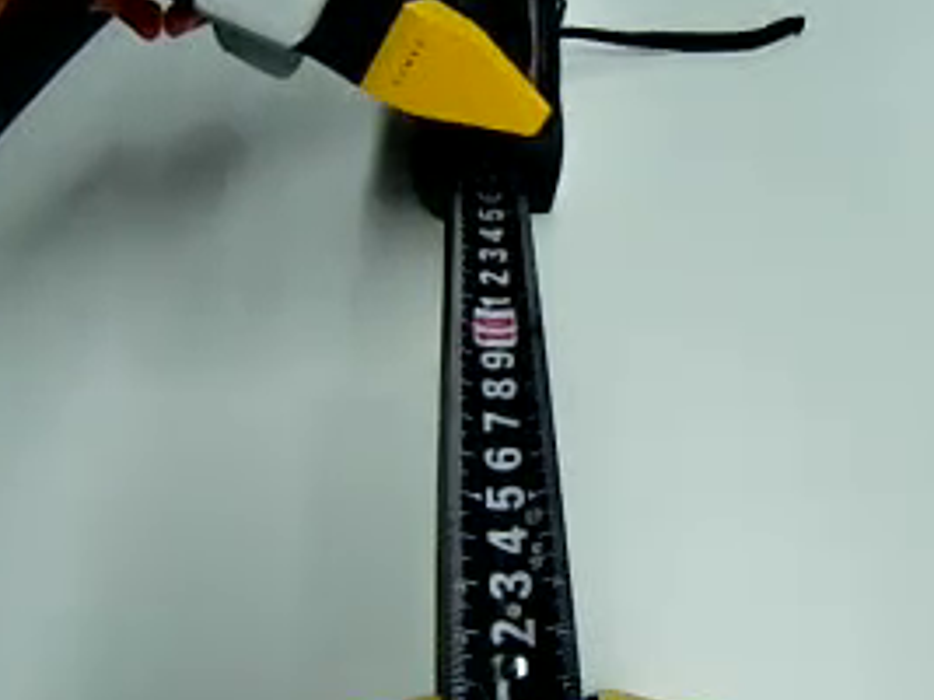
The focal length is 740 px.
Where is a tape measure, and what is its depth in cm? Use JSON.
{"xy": [508, 684], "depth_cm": 11.3}
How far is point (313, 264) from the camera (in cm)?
22.0
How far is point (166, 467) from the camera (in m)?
0.17
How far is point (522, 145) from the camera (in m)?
0.21
